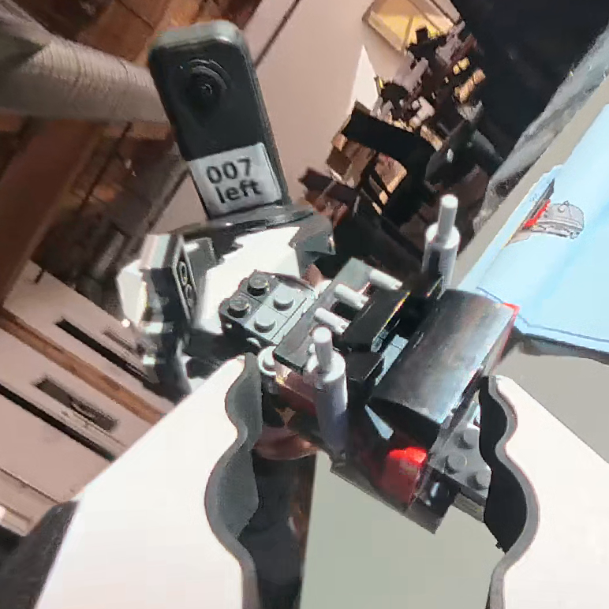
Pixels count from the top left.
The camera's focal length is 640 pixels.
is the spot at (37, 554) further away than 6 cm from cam Yes
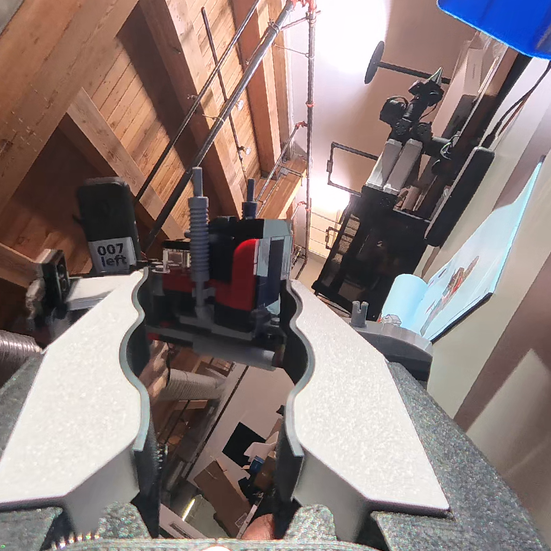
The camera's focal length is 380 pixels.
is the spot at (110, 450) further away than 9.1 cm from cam No
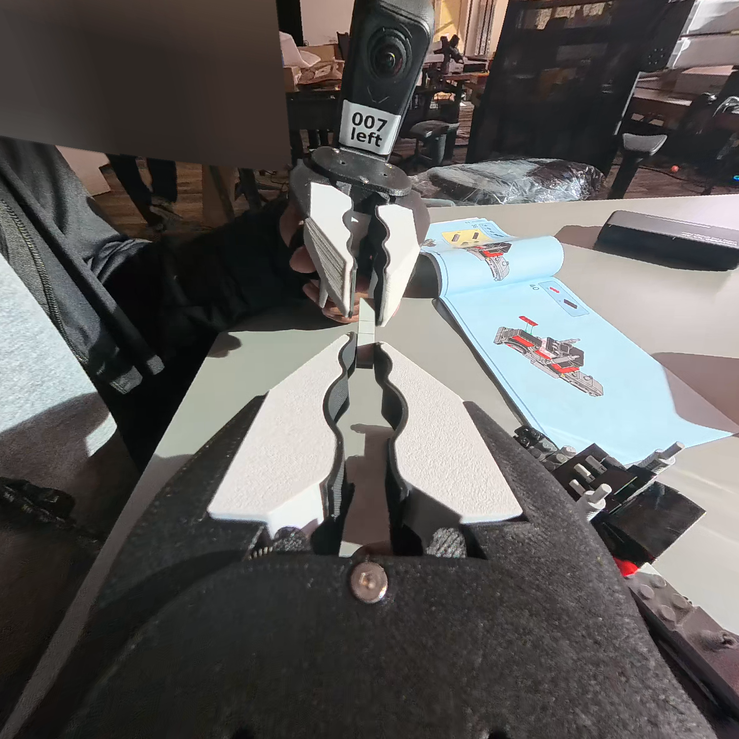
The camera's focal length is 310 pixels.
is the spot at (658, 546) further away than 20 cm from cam No
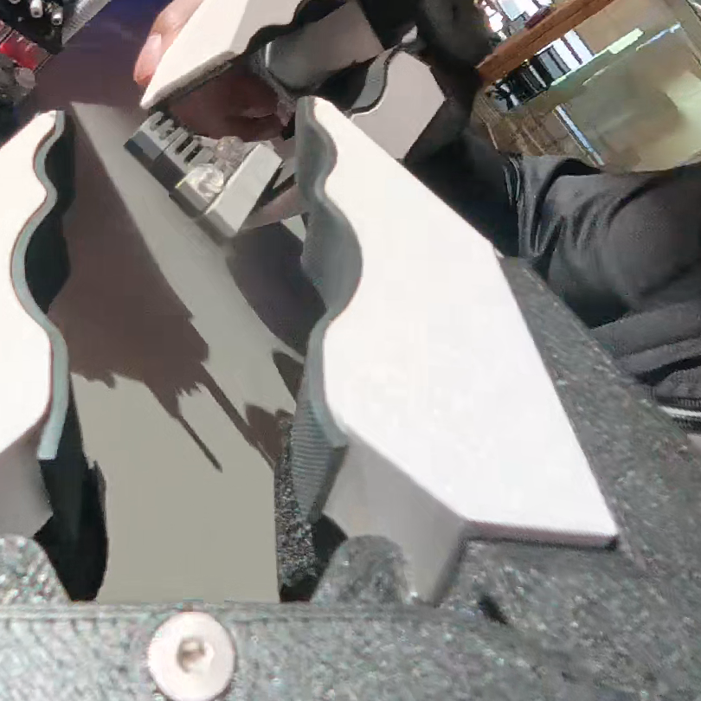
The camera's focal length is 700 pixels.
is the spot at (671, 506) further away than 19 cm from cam No
